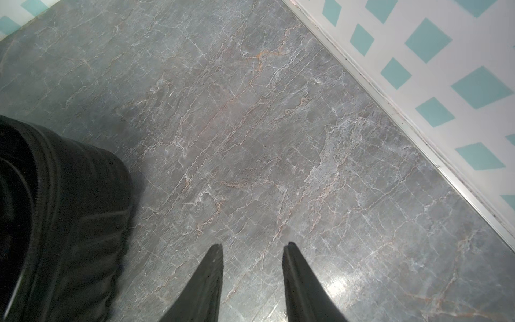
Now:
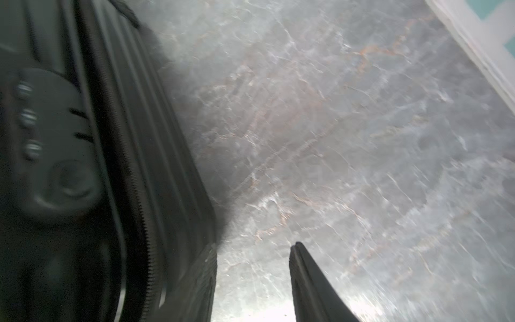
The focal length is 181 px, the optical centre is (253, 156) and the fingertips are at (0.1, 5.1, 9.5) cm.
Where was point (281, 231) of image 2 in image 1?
[218, 218]
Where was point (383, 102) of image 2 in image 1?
[279, 92]
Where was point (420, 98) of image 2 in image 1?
[303, 85]
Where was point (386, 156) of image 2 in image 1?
[289, 132]
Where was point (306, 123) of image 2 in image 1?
[225, 119]
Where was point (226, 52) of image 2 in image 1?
[143, 69]
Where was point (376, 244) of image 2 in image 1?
[294, 202]
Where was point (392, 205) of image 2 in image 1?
[299, 168]
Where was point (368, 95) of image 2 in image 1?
[268, 89]
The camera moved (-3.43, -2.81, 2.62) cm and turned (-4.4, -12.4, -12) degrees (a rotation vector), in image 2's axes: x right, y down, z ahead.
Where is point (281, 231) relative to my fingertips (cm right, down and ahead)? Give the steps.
Same point in image 1: (218, 218)
Lens distortion: small
With the camera's turn undone = (218, 218) rotated by (4.4, 12.4, 12) degrees = (248, 197)
Shift in y = 197 − 231 = -34 px
Pixels from centre = 197 − 156 = 41 px
Depth = (focal length × move down − pixels from centre × move ahead) ÷ shift = (181 × (-2.81) − 41 × 2.62) ÷ (-34) = (-508.61 − 107.42) ÷ (-34) = -616.03 ÷ (-34) = 18.1 cm
Right of the camera ≈ 2.8 cm
Down from the camera ≈ 7.0 cm
Offset = (right, down, depth) − fingertips = (2.8, 7.0, 18.1) − (0.1, 5.1, 9.5) = (2.7, 1.9, 8.6) cm
Would closing now pinch that exact spot? no
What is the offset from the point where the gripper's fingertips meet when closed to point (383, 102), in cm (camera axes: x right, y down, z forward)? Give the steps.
Same point in image 1: (279, 92)
Lens distortion: small
With the camera's turn undone = (279, 92) rotated by (4.4, 12.4, 12) degrees = (338, 83)
Shift in x = 338 − 383 = -45 px
Pixels from centre = 338 − 253 = 85 px
Depth = (focal length × move right − pixels from centre × move ahead) ÷ shift = (181 × (-3.43) − 85 × 2.62) ÷ (-45) = (-620.83 − 222.7) ÷ (-45) = -843.53 ÷ (-45) = 18.7 cm
Right of the camera ≈ 13.5 cm
Down from the camera ≈ -5.3 cm
Offset = (right, down, depth) − fingertips = (13.5, -5.3, 18.7) − (0.1, 5.1, 9.5) = (13.4, -10.4, 9.2) cm
Would closing now pinch that exact spot? no
